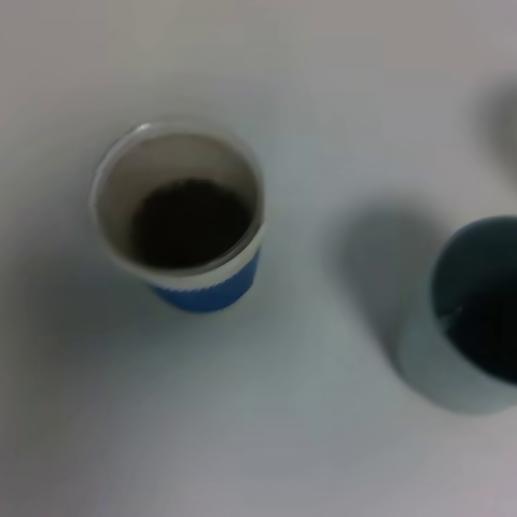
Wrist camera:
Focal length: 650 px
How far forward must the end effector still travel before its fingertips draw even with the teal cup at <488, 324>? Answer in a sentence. Along the tool axis, the teal cup at <488, 324> sits beyond the tool tip by 0.196 meters.
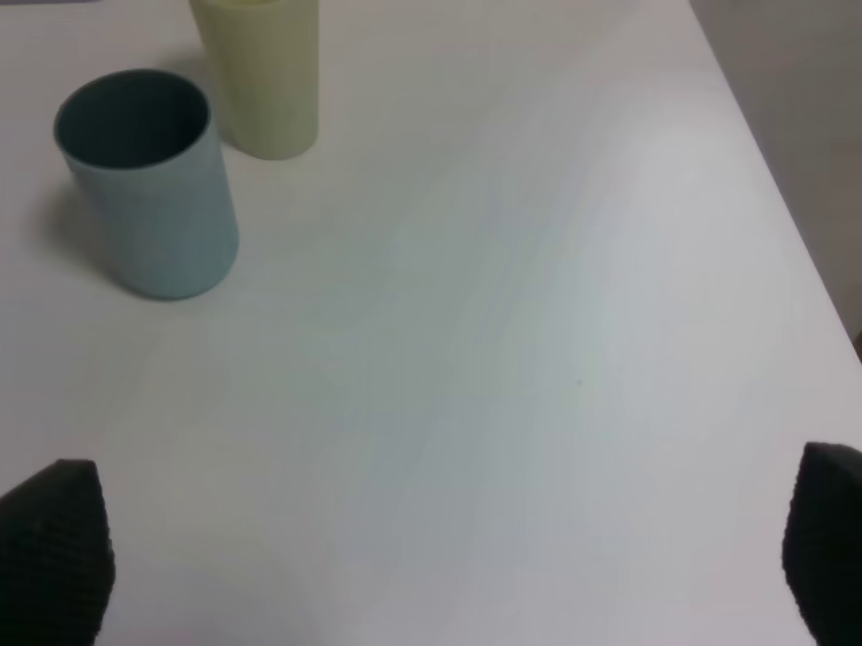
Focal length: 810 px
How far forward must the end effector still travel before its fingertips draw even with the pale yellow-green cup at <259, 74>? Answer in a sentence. Along the tool axis, the pale yellow-green cup at <259, 74> sits beyond the tool tip by 0.351 meters.
